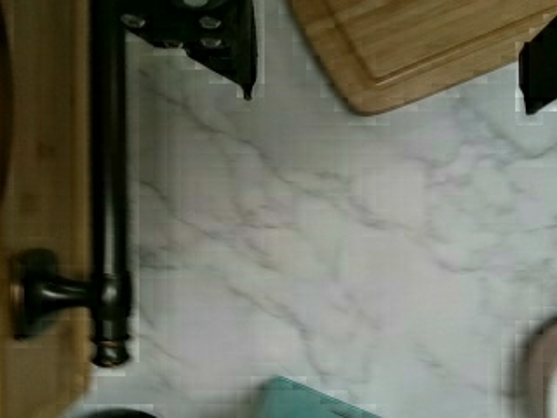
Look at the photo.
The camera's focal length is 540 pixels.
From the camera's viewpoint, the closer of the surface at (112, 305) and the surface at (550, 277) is the surface at (112, 305).
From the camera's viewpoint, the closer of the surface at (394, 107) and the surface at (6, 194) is the surface at (6, 194).
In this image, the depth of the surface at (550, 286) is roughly 15.7 inches.
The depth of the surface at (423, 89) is 15.3 inches.
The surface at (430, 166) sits 15.9 inches from the camera.
